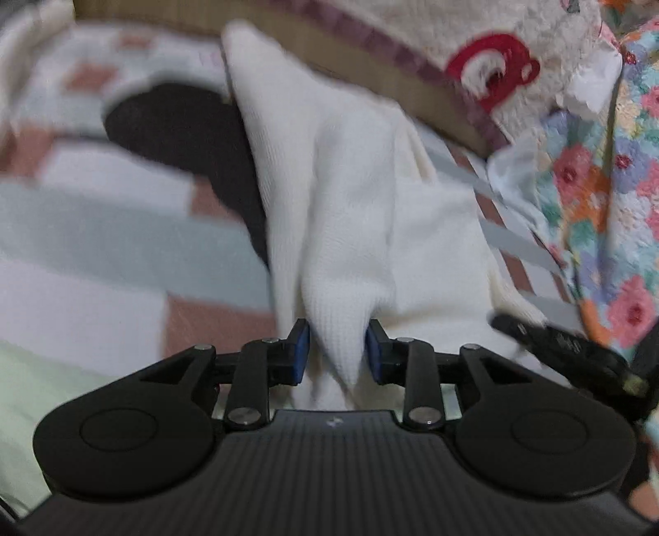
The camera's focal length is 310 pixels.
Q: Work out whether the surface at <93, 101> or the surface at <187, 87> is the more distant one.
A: surface at <187, 87>
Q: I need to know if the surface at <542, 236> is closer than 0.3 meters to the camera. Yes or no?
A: No
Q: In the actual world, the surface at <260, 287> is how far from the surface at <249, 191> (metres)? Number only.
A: 0.089
